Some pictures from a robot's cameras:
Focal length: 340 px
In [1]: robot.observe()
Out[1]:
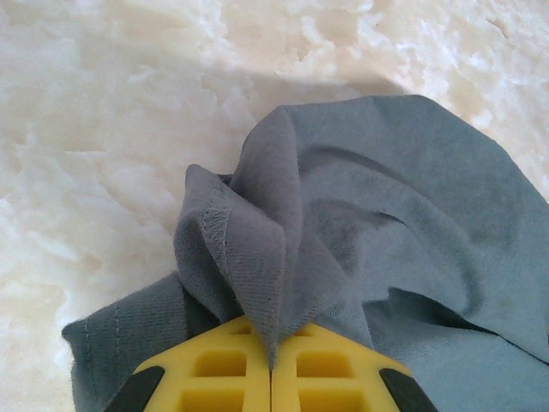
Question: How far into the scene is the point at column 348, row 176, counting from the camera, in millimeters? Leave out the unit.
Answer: 217

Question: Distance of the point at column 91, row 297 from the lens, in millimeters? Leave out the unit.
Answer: 194

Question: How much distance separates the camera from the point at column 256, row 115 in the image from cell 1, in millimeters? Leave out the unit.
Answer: 241

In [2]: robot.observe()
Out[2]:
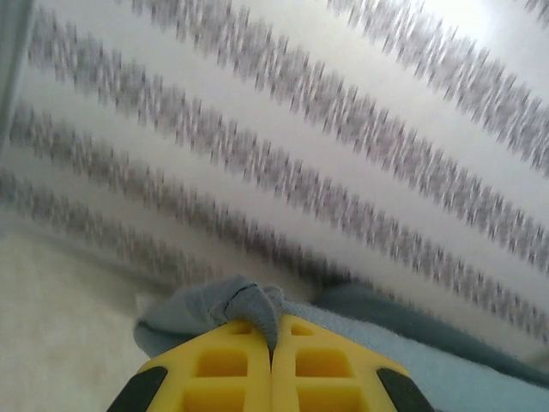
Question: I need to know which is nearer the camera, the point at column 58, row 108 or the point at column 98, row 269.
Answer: point at column 58, row 108

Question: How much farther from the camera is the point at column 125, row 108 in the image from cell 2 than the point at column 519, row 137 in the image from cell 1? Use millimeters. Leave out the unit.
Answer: 178

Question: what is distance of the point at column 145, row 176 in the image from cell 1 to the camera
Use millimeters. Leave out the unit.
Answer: 214

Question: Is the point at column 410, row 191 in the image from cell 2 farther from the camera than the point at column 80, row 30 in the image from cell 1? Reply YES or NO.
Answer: YES

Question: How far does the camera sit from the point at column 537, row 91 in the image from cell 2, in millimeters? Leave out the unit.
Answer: 483

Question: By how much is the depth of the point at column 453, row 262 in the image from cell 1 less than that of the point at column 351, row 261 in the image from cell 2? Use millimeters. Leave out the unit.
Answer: 428

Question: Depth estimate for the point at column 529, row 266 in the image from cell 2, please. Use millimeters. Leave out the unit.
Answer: 660

